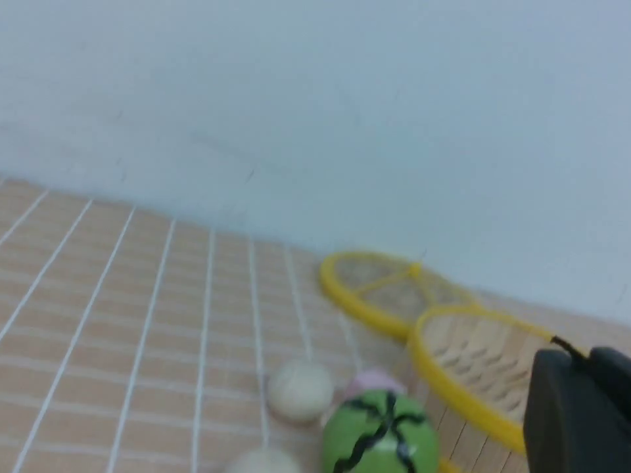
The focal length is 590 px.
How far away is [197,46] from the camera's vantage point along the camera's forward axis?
0.67m

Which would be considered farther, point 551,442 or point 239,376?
point 239,376

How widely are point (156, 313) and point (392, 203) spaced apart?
355 mm

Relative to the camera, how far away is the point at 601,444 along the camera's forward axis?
8.4cm

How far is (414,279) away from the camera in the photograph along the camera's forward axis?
2.498 ft

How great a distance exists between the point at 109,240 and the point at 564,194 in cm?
57.9

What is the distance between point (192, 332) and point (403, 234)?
1.185 feet

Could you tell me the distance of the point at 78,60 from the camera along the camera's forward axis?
66.2 cm

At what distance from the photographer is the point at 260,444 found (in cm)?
41.1

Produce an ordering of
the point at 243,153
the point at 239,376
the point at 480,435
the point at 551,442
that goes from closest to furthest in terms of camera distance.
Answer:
the point at 551,442 < the point at 480,435 < the point at 239,376 < the point at 243,153

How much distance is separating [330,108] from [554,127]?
0.957 feet

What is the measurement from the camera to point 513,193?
0.78 metres

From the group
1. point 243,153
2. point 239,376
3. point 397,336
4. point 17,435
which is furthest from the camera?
point 243,153

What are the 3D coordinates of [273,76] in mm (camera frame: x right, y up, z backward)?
(-48, 184, -688)

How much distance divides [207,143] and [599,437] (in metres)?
0.67

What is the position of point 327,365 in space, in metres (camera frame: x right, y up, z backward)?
(0.011, -0.118, -0.538)

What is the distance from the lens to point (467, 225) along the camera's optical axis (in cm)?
79.6

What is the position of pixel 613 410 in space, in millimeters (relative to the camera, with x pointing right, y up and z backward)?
(47, -27, -91)

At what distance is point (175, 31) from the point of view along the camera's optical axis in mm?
659

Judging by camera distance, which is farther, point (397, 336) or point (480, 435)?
point (397, 336)

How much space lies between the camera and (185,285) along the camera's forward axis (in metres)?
0.60

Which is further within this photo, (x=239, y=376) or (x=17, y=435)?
(x=239, y=376)

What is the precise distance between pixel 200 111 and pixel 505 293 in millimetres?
487
